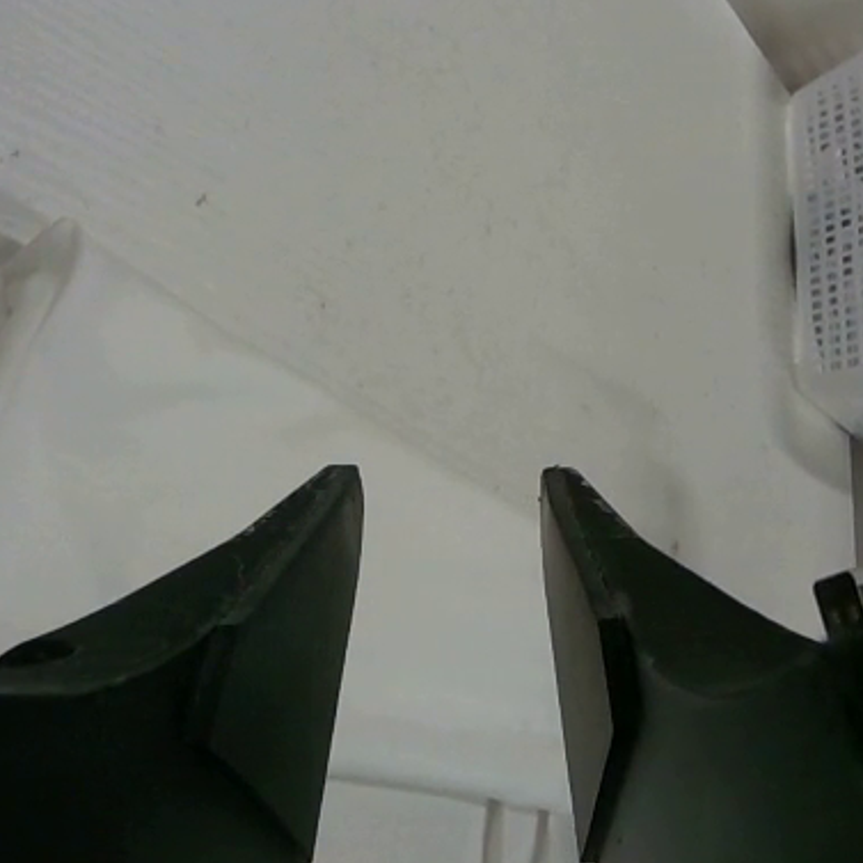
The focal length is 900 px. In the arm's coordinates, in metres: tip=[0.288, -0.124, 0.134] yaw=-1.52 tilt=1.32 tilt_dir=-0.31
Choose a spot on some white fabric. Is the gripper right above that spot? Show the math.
White fabric: at (92, 438)
Spot straight below the gripper: (56, 530)
Gap right in the image ≈ 0.006 m
Gap up in the image ≈ 0.024 m
Image right, in the arm's axes = (cos(yaw), sin(yaw)) = (cos(-1.52), sin(-1.52)) = (0.051, -0.999)
Image up, in the arm's axes = (-sin(yaw), cos(yaw)) = (0.999, 0.051)
Move = gap right × image right + gap up × image up = 0.006 × (0.051, -0.999) + 0.024 × (0.999, 0.051) = (0.024, -0.005) m
Goal = tip + move = (0.288, -0.124) + (0.024, -0.005) = (0.312, -0.129) m
Distance to move = √(0.024² + (-0.005)²) = 0.025 m
Lined up (within 0.02 m)? 0.025 ≥ 0.02, so no
